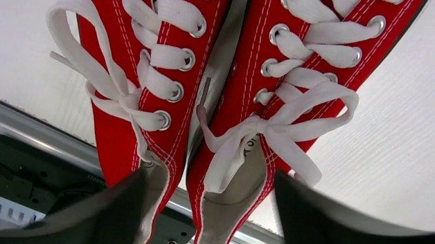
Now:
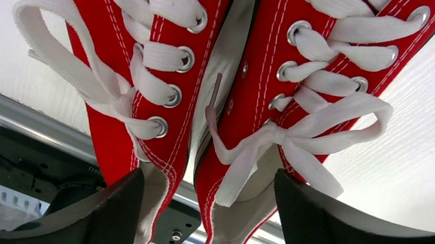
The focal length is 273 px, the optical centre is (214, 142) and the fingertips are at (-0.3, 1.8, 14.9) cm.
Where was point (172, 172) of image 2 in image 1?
[172, 164]
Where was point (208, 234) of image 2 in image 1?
[198, 227]
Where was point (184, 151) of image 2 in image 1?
[184, 144]
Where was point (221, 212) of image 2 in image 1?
[211, 208]
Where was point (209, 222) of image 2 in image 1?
[199, 213]
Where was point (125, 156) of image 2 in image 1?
[127, 156]
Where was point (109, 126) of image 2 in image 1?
[114, 127]
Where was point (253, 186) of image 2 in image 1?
[241, 185]
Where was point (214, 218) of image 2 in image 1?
[204, 210]
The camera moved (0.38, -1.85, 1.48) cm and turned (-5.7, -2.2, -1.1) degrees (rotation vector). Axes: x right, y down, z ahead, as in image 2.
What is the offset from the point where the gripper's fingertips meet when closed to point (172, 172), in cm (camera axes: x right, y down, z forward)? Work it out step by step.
Match in image 1: (172, 164)
Lens distortion: small
Corrected for the turn = (172, 164) rotated by (5.7, 2.2, 1.1) degrees = (183, 136)
Parallax in y = 136 - 172 = -36 px
Pixels from centre = 136 - 142 = -6 px
Depth = (focal length × move down - pixels from centre × move ahead) / parallax = (273 × (-1.85) - (-6) × 1.48) / (-36) = (-505.05 - (-8.88)) / (-36) = -496.17 / (-36) = 13.8 cm
Right of the camera = (x - centre x) × depth / focal length = (172 - 214) × 13.8 / 273 = -2.1 cm
Down from the camera = (y - centre y) × depth / focal length = (172 - 142) × 13.8 / 273 = 1.5 cm
Offset = (right, down, depth) - fingertips = (-2.1, 1.5, 13.8) - (-0.3, 1.8, 14.9) = (-1.8, -0.3, -1.1) cm
Between the fingers? maybe
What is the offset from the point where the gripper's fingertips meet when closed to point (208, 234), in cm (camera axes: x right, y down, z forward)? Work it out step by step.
Match in image 1: (198, 227)
Lens distortion: small
Corrected for the turn = (198, 227) rotated by (5.7, 2.2, 1.1) degrees = (207, 198)
Parallax in y = 198 - 234 = -36 px
Pixels from centre = 198 - 142 = 56 px
Depth = (focal length × move down - pixels from centre × move ahead) / parallax = (273 × (-1.85) - 56 × 1.48) / (-36) = (-505.05 - 82.88) / (-36) = -587.93 / (-36) = 16.3 cm
Right of the camera = (x - centre x) × depth / focal length = (208 - 214) × 16.3 / 273 = -0.4 cm
Down from the camera = (y - centre y) × depth / focal length = (234 - 142) × 16.3 / 273 = 5.5 cm
Offset = (right, down, depth) - fingertips = (-0.4, 5.5, 16.3) - (-0.3, 1.8, 14.9) = (-0.1, 3.7, 1.4) cm
Between the fingers? no
